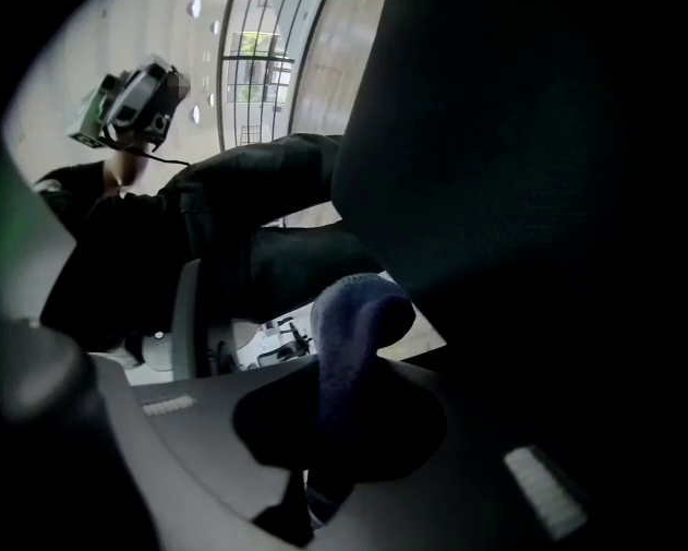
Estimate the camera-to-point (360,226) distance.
15.9 centimetres.

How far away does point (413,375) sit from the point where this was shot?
6.7 centimetres.

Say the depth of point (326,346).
8.6 centimetres.

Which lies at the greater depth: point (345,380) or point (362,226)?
Point (362,226).

